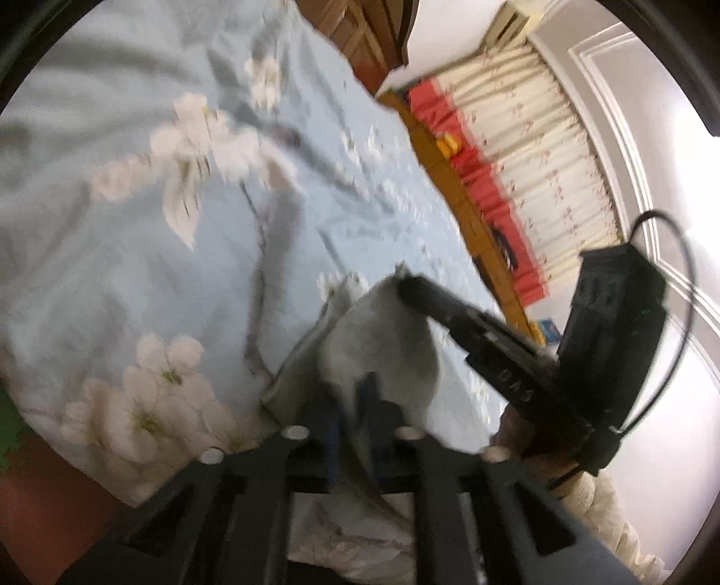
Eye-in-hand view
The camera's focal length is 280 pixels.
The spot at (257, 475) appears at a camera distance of 6 cm.
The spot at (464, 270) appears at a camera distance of 103 cm.
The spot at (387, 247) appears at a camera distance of 35 cm.
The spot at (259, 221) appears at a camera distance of 16 cm.
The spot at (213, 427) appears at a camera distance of 10 cm.
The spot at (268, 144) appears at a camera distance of 18 cm.
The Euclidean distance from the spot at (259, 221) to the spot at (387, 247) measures 22 cm.
